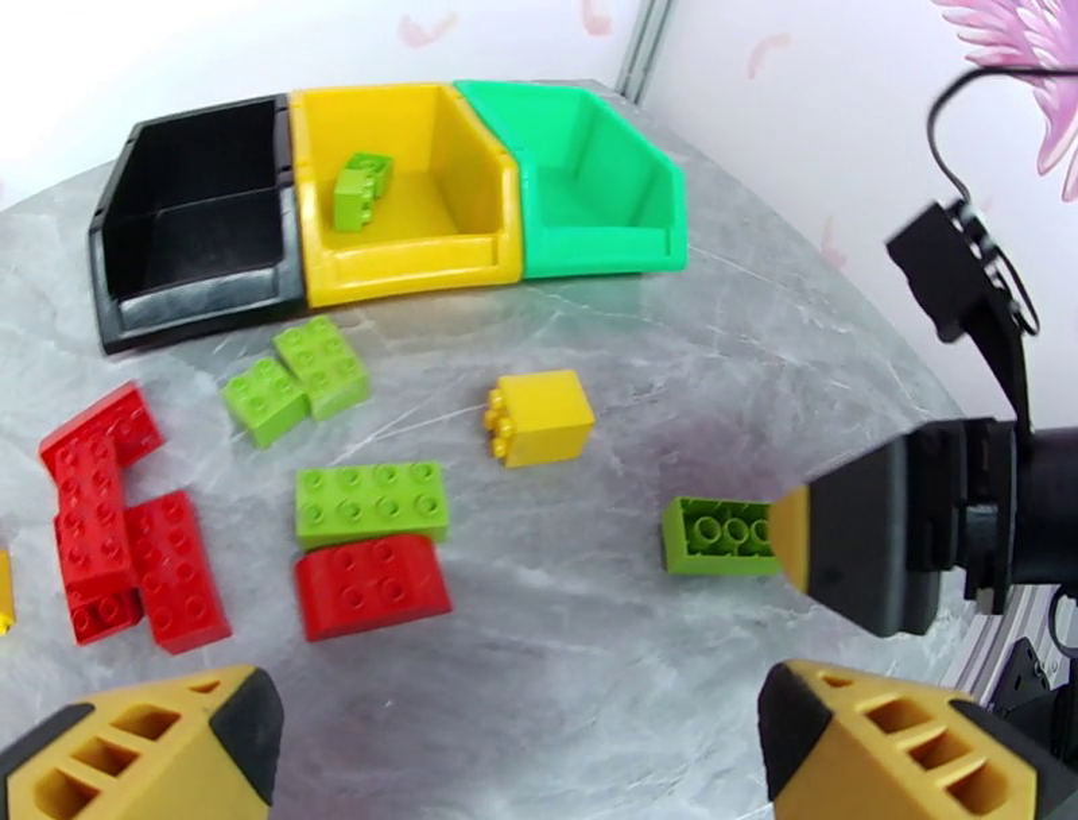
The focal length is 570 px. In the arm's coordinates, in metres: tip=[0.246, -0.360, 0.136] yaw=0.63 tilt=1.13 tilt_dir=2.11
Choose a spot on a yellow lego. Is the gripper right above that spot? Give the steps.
Yellow lego: at (541, 420)
Going straight down, the gripper lands at: (458, 746)
Offset right in the image ~ 0.027 m
Offset up in the image ~ 0.139 m
Image right, in the arm's axes = (cos(yaw), sin(yaw)) = (cos(0.63), sin(0.63)) = (0.808, 0.589)
Image up, in the arm's axes = (-sin(yaw), cos(yaw)) = (-0.589, 0.808)
Move = offset right * image right + offset up * image up = 0.027 * (0.808, 0.589) + 0.139 * (-0.589, 0.808) = (-0.060, 0.128) m
Goal = tip + move = (0.246, -0.360) + (-0.060, 0.128) = (0.186, -0.232) m
Distance to move = sqrt((-0.060)**2 + 0.128**2) = 0.141 m
Lined up (within 0.02 m)? 0.141 >= 0.02, so no
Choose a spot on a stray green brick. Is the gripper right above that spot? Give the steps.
Stray green brick: at (263, 397)
Going straight down, the gripper lands at: (458, 746)
Offset right in the image ~ -0.102 m
Offset up in the image ~ 0.140 m
Image right, in the arm's axes = (cos(yaw), sin(yaw)) = (cos(0.63), sin(0.63)) = (0.808, 0.589)
Image up, in the arm's axes = (-sin(yaw), cos(yaw)) = (-0.589, 0.808)
Move = offset right * image right + offset up * image up = -0.102 * (0.808, 0.589) + 0.140 * (-0.589, 0.808) = (-0.165, 0.053) m
Goal = tip + move = (0.246, -0.360) + (-0.165, 0.053) = (0.081, -0.307) m
Distance to move = sqrt((-0.165)**2 + 0.053**2) = 0.173 m
Lined up (within 0.02 m)? 0.173 >= 0.02, so no
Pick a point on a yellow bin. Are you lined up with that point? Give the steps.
Yellow bin: at (429, 215)
Going straight down, the gripper lands at: (458, 746)
Offset right in the image ~ -0.043 m
Offset up in the image ~ 0.327 m
Image right, in the arm's axes = (cos(yaw), sin(yaw)) = (cos(0.63), sin(0.63)) = (0.808, 0.589)
Image up, in the arm's axes = (-sin(yaw), cos(yaw)) = (-0.589, 0.808)
Move = offset right * image right + offset up * image up = -0.043 * (0.808, 0.589) + 0.327 * (-0.589, 0.808) = (-0.227, 0.239) m
Goal = tip + move = (0.246, -0.360) + (-0.227, 0.239) = (0.019, -0.121) m
Distance to move = sqrt((-0.227)**2 + 0.239**2) = 0.330 m
Lined up (within 0.02 m)? 0.330 >= 0.02, so no
